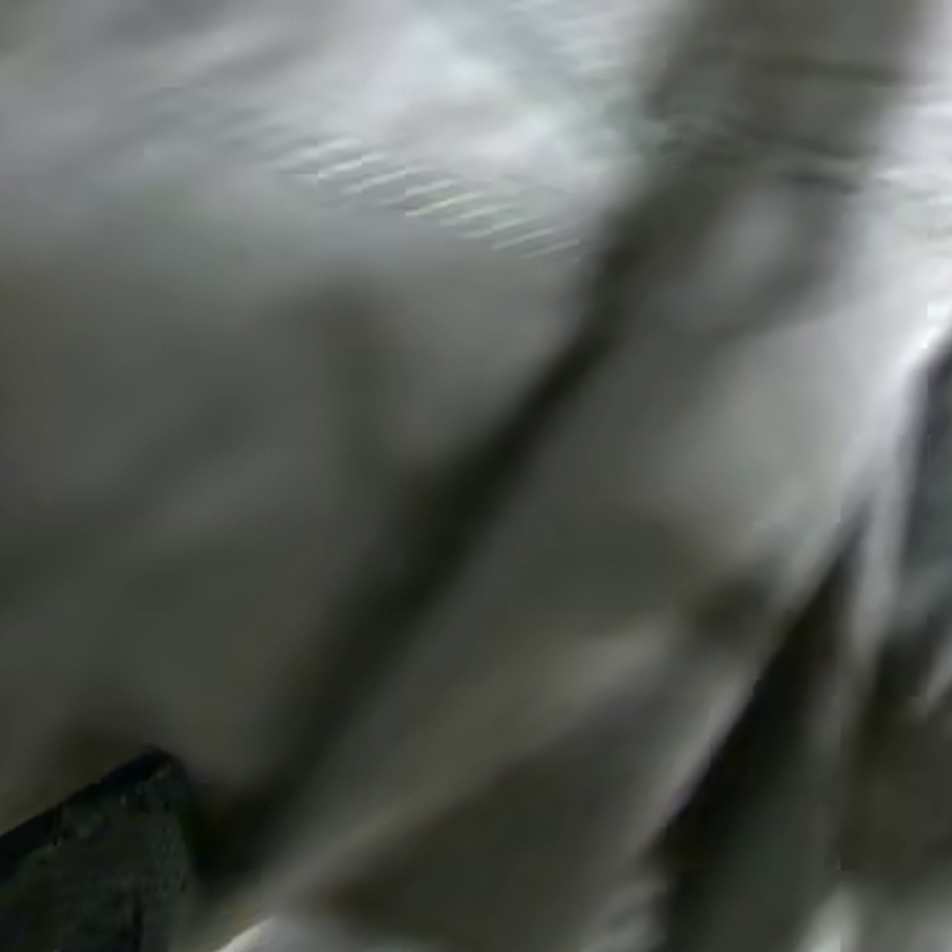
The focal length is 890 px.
You're looking through the wrist camera. How would you move to aim straight at the wrinkled cloth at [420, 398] (cm)? Roughly is fine. left: 2 / up: 3
In the approach direction, what's the distance between the fingertips and the wrinkled cloth (cm)? Roughly is fine. 5
